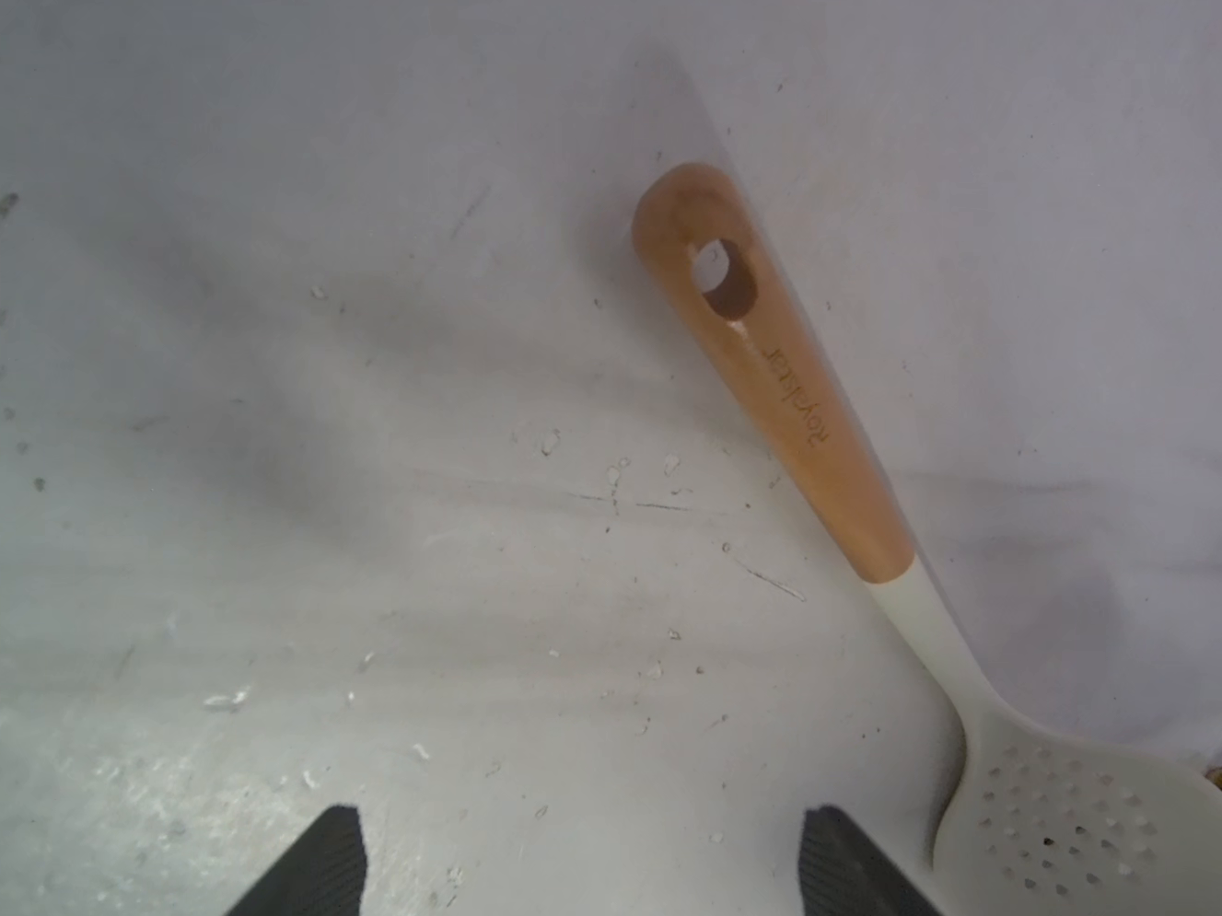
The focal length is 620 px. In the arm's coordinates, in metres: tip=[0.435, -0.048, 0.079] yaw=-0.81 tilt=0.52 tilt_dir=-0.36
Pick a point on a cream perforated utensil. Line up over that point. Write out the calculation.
Cream perforated utensil: pixel (1093, 861)
Spot straight below the gripper: (478, 662)
Offset right in the picture ~ 0.233 m
Offset up in the picture ~ -0.124 m
Picture right, in the arm's axes = (cos(yaw), sin(yaw)) = (cos(-0.81), sin(-0.81)) = (0.689, -0.724)
Picture up, in the arm's axes = (-sin(yaw), cos(yaw)) = (0.724, 0.689)
Move = offset right * picture right + offset up * picture up = 0.233 * (0.689, -0.724) + (-0.124) * (0.724, 0.689) = (0.071, -0.254) m
Goal = tip + move = (0.435, -0.048) + (0.071, -0.254) = (0.506, -0.302) m
Length of the move = sqrt(0.071**2 + (-0.254)**2) = 0.264 m
Lined up to begin with (within 0.02 m)? 0.264 >= 0.02, so no
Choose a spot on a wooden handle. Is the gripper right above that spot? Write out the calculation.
Wooden handle: pixel (749, 328)
Spot straight below the gripper: (478, 662)
Offset right in the picture ~ 0.053 m
Offset up in the picture ~ 0.071 m
Picture right, in the arm's axes = (cos(yaw), sin(yaw)) = (cos(-0.81), sin(-0.81)) = (0.689, -0.724)
Picture up, in the arm's axes = (-sin(yaw), cos(yaw)) = (0.724, 0.689)
Move = offset right * picture right + offset up * picture up = 0.053 * (0.689, -0.724) + 0.071 * (0.724, 0.689) = (0.088, 0.011) m
Goal = tip + move = (0.435, -0.048) + (0.088, 0.011) = (0.523, -0.037) m
Length of the move = sqrt(0.088**2 + 0.011**2) = 0.089 m
Lined up (within 0.02 m)? 0.089 >= 0.02, so no
